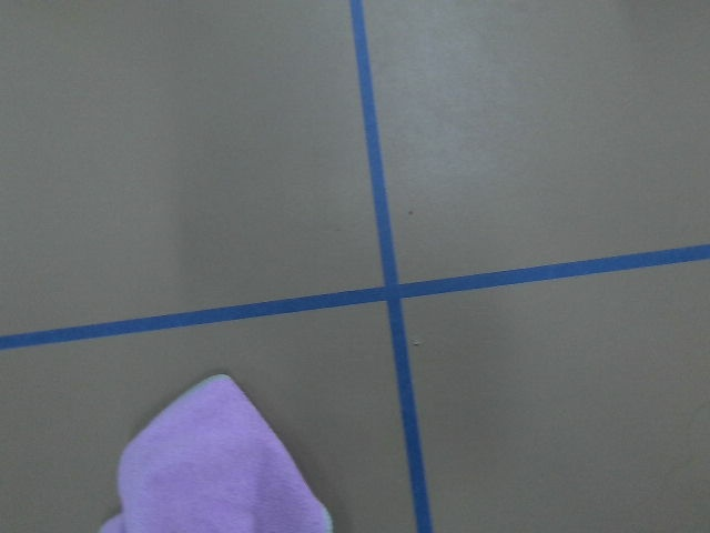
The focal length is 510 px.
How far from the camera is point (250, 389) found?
1.181 ft

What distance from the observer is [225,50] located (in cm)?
42.1

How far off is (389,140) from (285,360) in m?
0.181

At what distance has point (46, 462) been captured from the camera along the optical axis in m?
0.363

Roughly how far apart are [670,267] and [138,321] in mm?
379

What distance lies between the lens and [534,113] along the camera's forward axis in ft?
1.258

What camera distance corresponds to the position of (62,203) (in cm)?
40.6

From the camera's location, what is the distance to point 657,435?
0.328 metres

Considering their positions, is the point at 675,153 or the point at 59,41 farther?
the point at 59,41

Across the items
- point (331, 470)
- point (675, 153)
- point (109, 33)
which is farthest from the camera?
point (109, 33)

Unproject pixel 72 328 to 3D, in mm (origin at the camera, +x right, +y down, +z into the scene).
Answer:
(-212, 47, 383)

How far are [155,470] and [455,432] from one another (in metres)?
0.187

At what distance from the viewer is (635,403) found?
0.334m

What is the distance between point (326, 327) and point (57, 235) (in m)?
0.226

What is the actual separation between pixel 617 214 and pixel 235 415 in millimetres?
295

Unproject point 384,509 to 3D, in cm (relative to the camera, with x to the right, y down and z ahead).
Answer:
(1.8, 15.9, 33.4)

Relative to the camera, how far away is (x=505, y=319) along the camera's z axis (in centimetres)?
35.3

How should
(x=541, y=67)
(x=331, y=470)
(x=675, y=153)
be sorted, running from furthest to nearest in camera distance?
(x=541, y=67), (x=675, y=153), (x=331, y=470)

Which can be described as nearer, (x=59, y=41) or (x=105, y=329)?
(x=105, y=329)

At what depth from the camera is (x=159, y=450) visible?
30.8 cm

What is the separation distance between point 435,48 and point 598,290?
22.0cm

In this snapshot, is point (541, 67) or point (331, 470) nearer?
point (331, 470)

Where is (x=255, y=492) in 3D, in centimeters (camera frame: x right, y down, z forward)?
(-6.3, 14.3, 32.2)
